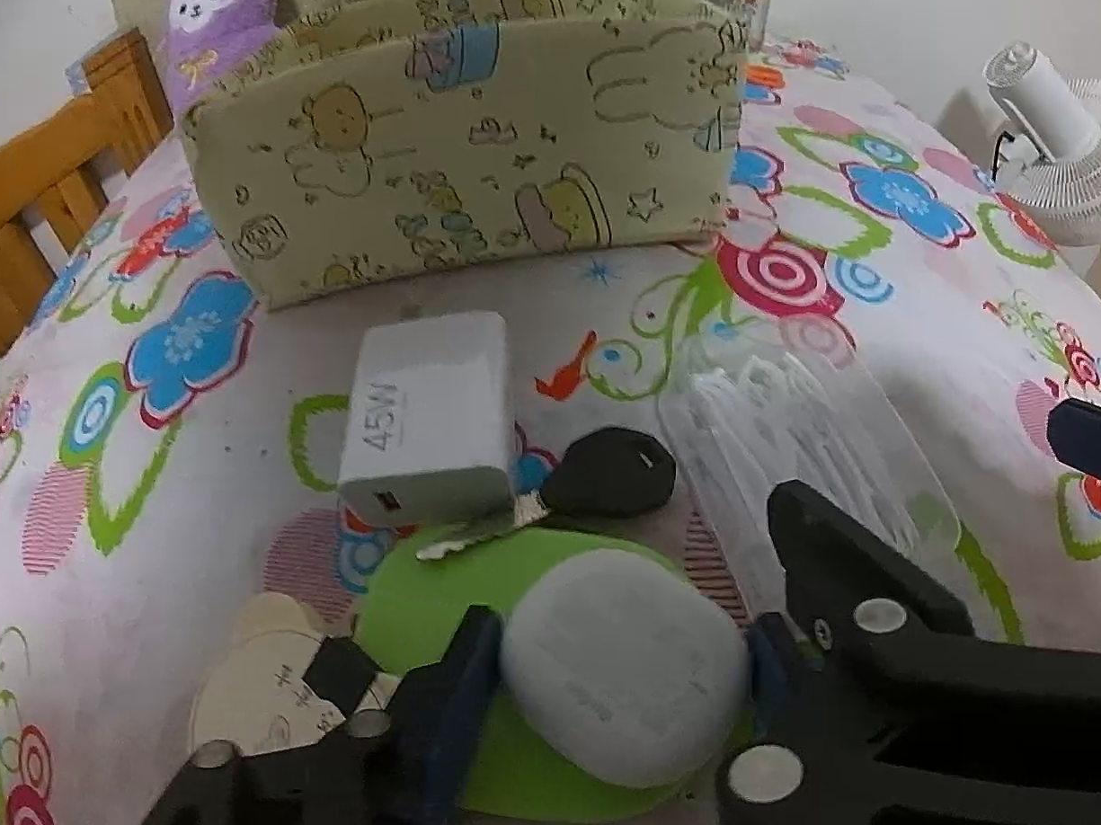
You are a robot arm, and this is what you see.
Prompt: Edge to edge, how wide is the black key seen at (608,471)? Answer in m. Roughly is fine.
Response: 0.04 meters

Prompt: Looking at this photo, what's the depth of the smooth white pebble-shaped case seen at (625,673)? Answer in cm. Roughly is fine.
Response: 10 centimeters

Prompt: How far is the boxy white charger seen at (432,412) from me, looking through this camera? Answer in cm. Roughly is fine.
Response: 14 centimeters

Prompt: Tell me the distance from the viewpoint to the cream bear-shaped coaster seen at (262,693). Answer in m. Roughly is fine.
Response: 0.11 meters

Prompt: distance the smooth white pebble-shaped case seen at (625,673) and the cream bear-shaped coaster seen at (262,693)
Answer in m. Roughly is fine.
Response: 0.09 meters

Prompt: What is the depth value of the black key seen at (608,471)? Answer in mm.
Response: 154 millimeters

